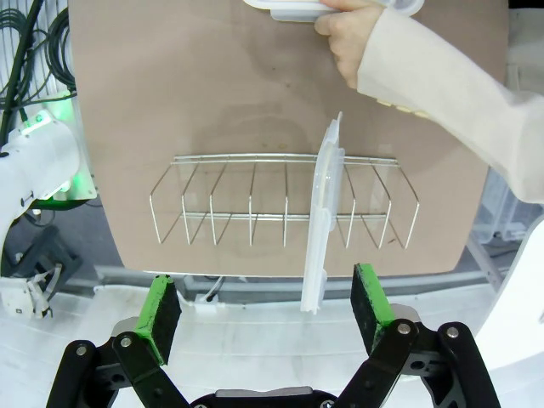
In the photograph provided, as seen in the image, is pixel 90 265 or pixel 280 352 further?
pixel 90 265

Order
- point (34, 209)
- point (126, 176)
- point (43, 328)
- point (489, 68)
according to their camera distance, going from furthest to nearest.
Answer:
point (43, 328)
point (34, 209)
point (126, 176)
point (489, 68)

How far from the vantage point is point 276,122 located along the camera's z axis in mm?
375

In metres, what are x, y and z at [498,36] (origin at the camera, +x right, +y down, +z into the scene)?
(0.301, -0.232, 0.290)

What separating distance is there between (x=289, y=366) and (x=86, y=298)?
4.821 ft

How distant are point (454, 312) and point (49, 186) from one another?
1917 millimetres

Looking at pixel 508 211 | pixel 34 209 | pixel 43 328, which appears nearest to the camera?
pixel 34 209

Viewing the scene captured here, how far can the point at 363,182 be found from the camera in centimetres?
40.3

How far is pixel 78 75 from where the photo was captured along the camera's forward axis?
1.138 feet

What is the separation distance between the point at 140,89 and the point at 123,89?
0.086ft

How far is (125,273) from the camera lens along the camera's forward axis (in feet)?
5.98

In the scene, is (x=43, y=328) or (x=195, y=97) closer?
(x=195, y=97)

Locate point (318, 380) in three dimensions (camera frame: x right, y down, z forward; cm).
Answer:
(20.5, 81.9, 131.5)

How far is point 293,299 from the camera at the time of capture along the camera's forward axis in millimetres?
1743

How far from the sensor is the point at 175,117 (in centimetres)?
37.7

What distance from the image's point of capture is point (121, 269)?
1812 millimetres

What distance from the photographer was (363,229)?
43.7 cm

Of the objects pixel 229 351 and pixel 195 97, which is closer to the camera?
pixel 195 97

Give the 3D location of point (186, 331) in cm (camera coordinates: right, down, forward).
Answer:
(-49.7, 68.5, 158.6)

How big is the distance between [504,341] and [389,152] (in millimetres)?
699

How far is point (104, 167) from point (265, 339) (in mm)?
1361

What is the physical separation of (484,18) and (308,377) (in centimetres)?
149.9

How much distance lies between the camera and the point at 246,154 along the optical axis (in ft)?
1.29
